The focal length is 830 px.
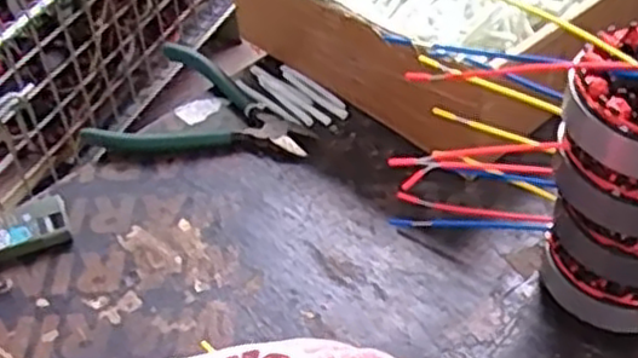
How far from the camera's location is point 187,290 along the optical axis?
1.608 feet

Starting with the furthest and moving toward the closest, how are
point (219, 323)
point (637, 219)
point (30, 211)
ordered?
point (30, 211) → point (219, 323) → point (637, 219)

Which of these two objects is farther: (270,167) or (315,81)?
(315,81)

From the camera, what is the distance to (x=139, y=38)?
130.0cm

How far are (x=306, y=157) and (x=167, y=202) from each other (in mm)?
95

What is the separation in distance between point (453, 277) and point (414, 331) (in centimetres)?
4.7

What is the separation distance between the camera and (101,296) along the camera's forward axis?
491mm

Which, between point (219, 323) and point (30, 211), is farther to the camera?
point (30, 211)

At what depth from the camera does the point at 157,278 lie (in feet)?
1.642

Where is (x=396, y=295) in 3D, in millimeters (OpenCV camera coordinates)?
(45, 68, 480)

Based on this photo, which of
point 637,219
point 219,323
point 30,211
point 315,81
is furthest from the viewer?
point 315,81

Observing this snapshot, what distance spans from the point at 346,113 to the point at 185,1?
83.8 cm

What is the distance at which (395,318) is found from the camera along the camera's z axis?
0.470m

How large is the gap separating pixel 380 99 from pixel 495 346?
196 millimetres

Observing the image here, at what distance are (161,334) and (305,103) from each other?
20.6 cm

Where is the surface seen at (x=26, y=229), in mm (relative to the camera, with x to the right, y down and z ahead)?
(-175, 31, 520)

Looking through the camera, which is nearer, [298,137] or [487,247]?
[487,247]

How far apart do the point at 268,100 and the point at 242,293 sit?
0.548 feet

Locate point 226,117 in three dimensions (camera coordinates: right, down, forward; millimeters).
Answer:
(-64, -43, 596)

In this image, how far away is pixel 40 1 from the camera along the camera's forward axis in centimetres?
106.2

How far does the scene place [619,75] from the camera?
0.370 meters

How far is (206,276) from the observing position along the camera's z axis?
497 millimetres

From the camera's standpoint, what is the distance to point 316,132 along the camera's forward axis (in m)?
0.581
